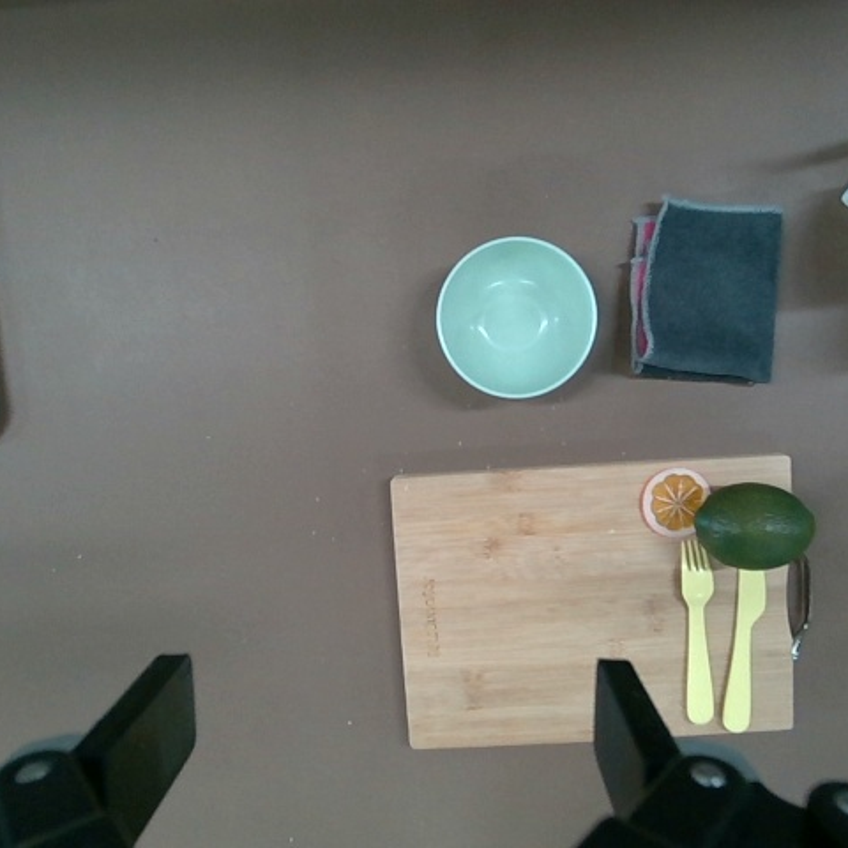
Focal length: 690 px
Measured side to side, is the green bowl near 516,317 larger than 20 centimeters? nope
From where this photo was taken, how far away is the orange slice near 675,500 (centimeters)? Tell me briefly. The distance between the lens and the orange slice near 675,500 is 55.4 centimeters.
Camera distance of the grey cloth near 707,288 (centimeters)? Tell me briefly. The distance between the lens and the grey cloth near 707,288 is 53.9 centimeters.
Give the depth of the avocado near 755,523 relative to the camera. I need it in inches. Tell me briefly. Measured from the camera, the avocado near 755,523 is 19.7 inches away.
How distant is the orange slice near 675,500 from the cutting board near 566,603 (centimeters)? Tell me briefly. From the cutting board near 566,603 to the orange slice near 675,500 it is 12.4 centimeters.
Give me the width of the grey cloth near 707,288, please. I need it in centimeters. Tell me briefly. The real-world width of the grey cloth near 707,288 is close to 11.7 centimeters.
